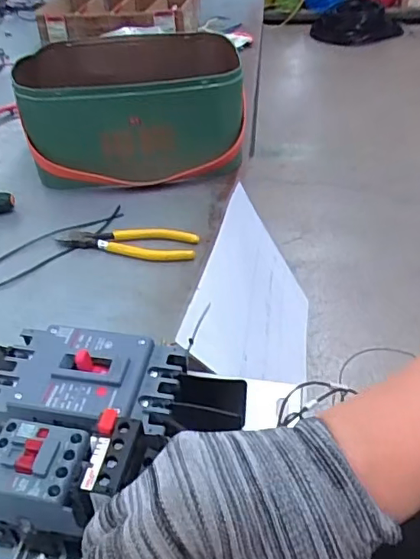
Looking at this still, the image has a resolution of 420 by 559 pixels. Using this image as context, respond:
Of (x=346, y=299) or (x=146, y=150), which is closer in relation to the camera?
(x=146, y=150)

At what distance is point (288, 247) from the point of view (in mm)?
1567

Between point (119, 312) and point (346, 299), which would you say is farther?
point (346, 299)

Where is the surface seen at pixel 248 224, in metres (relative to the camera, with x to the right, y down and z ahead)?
(0.048, -0.069, 0.653)

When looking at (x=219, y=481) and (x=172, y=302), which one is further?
(x=172, y=302)

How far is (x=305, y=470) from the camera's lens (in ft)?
0.697

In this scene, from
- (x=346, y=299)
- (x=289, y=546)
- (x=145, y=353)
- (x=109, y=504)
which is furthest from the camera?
(x=346, y=299)

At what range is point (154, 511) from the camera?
7.66 inches

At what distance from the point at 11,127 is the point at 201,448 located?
767 mm

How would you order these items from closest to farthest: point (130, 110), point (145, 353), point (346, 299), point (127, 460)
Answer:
1. point (127, 460)
2. point (145, 353)
3. point (130, 110)
4. point (346, 299)

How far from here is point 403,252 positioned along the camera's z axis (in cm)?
165.7

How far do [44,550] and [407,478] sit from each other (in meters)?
0.234

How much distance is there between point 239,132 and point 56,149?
246 mm

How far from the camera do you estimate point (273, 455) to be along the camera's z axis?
218 mm

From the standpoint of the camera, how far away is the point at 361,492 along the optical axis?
8.17 inches

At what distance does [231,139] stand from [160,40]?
194 millimetres

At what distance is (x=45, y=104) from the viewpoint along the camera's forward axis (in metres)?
0.618

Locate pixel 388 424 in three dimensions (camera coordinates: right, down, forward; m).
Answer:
(0.080, 0.065, 0.237)

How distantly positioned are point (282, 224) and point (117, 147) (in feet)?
3.415

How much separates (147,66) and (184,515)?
2.470ft

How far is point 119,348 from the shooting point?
373 millimetres

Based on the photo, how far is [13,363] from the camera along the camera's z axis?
382 millimetres

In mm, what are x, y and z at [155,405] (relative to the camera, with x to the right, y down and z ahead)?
(-37, 86, 357)
